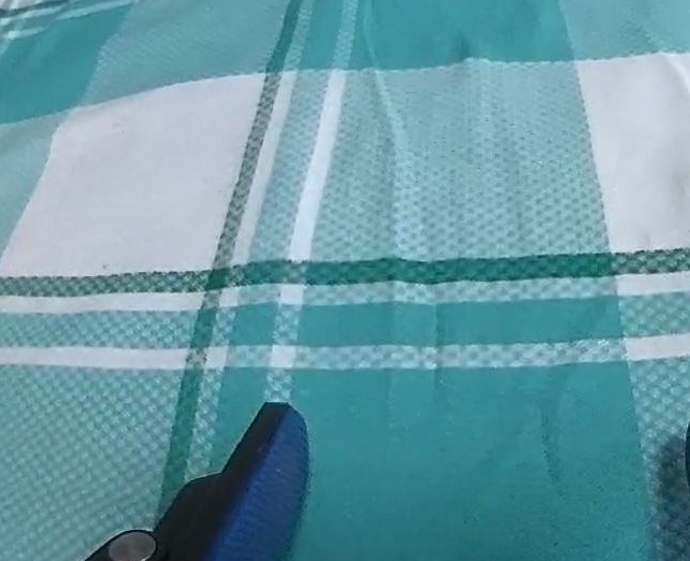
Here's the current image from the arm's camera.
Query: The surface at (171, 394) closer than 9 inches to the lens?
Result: Yep
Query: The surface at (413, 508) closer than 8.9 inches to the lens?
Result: Yep
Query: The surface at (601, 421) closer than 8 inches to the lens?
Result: Yep
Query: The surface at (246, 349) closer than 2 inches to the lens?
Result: Nope
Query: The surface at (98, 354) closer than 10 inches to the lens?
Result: Yep
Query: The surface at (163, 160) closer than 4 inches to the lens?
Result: Nope
